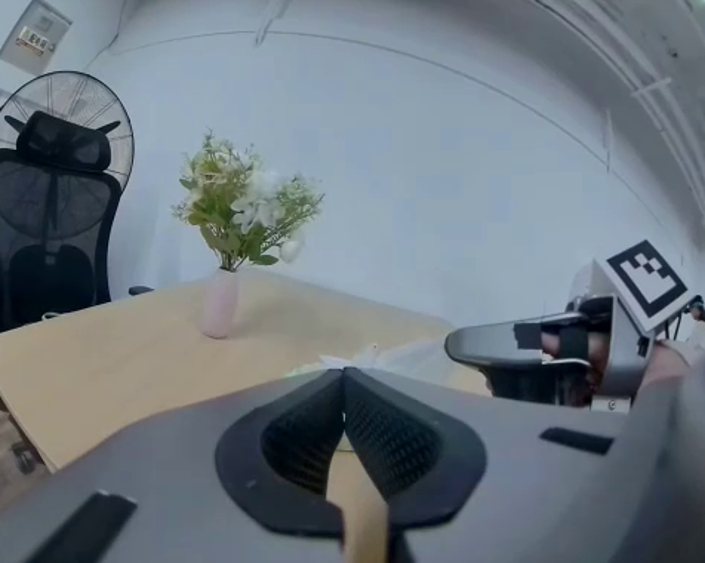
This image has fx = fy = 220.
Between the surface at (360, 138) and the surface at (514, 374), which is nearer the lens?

The surface at (514, 374).

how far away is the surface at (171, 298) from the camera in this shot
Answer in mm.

423 mm.

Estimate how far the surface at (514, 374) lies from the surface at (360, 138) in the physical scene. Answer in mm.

1131 mm.

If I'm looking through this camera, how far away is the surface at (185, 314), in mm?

392 mm.

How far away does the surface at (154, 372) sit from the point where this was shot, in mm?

222 mm.

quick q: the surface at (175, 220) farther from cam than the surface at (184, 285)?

Yes.

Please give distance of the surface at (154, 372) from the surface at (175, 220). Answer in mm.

1136 mm.

